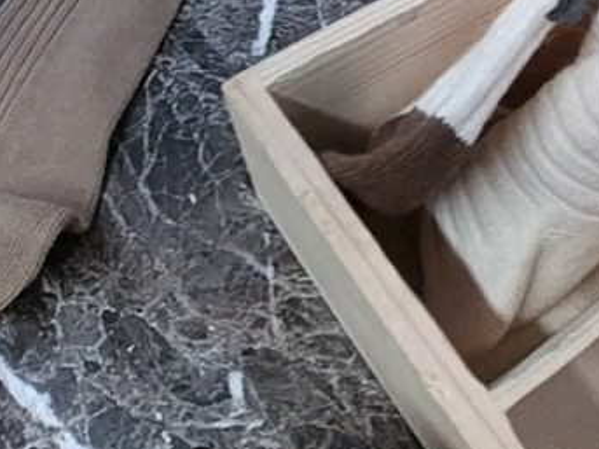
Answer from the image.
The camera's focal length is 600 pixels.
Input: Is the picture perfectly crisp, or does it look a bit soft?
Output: It looks a bit soft, with fine details slightly smeared.
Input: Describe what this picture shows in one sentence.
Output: An open light wooden box holding white, brown and cream fabric items sits on a dark marble-patterned surface, with a brown ribbed piece of fabric lying to its left.
Input: Compare pixel [79, 131] with pixel [397, 418]: which one is closer to the camera?
Output: pixel [397, 418]
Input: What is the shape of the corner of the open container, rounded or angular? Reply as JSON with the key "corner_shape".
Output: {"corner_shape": "angular"}
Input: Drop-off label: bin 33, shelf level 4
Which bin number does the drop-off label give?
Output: The label gives bin 33.
Input: Which one is more distant from the lens: the dark marble desk near [180, 325] or pixel [63, 34]?
Output: pixel [63, 34]
